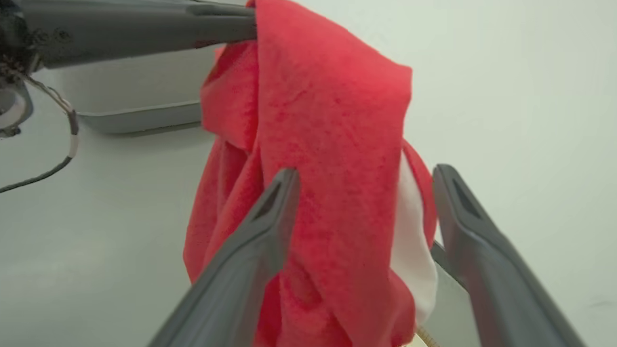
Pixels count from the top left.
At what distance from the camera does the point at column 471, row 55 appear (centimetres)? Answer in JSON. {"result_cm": 55.7}
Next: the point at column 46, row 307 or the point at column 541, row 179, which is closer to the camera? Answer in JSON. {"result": "point at column 541, row 179"}
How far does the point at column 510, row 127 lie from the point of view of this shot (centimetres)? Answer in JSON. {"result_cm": 52.4}
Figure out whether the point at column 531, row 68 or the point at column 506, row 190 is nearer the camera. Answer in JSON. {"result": "point at column 531, row 68"}
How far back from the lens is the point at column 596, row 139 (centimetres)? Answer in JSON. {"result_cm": 42.0}
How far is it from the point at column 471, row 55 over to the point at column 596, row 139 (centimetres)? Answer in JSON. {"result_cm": 24.1}
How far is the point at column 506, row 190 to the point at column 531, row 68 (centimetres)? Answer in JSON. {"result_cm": 20.9}
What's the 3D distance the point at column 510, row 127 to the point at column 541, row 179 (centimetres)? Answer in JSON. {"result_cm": 9.8}
